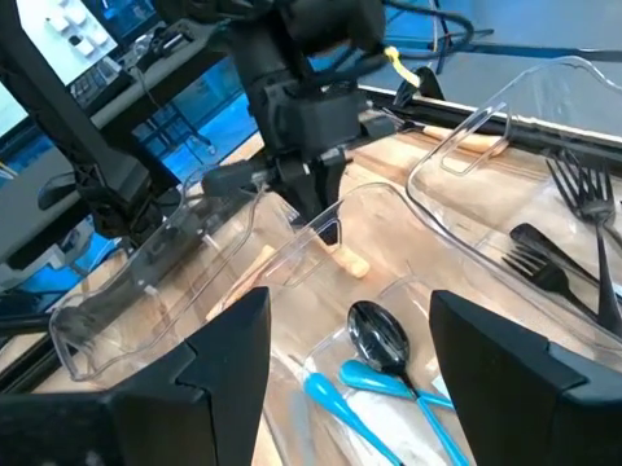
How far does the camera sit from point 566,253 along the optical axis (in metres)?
0.33

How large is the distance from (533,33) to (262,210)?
7.269ft

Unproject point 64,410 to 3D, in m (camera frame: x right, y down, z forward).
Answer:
(-0.020, 0.015, 0.035)

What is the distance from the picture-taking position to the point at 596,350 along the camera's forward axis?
27.1 cm

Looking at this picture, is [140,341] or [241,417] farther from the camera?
[140,341]

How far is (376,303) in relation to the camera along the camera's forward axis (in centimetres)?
35.8

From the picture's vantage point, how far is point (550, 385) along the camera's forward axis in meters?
0.06

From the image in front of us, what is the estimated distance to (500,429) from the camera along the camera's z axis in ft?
0.24

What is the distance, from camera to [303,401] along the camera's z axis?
359 mm

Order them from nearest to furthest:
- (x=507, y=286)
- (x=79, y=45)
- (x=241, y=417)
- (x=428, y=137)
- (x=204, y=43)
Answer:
(x=241, y=417), (x=507, y=286), (x=428, y=137), (x=204, y=43), (x=79, y=45)

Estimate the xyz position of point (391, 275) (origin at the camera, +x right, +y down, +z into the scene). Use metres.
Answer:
(0.078, 0.040, 0.403)

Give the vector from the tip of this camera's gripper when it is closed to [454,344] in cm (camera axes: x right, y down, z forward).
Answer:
(1.8, 0.6, -1.9)

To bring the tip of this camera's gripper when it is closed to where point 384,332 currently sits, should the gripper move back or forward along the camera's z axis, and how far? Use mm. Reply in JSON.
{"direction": "forward", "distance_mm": 227}

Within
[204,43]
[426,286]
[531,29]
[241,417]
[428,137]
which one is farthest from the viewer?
[531,29]

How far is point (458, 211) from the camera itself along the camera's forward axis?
41.3 centimetres

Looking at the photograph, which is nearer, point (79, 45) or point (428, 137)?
point (428, 137)

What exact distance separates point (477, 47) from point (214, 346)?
2.67 m

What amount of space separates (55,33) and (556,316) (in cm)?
316.4

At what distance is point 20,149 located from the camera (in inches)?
102.66

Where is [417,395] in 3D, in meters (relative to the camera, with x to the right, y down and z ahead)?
(0.080, 0.121, 0.309)

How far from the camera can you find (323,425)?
335 millimetres

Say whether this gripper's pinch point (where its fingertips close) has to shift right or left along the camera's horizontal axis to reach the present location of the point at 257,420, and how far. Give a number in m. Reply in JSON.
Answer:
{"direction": "left", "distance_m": 0.025}

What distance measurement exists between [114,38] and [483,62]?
2313 mm

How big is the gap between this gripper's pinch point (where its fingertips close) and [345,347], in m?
0.28

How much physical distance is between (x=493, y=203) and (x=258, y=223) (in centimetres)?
31.0

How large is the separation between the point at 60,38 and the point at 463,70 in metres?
2.43

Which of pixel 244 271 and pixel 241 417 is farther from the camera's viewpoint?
pixel 244 271
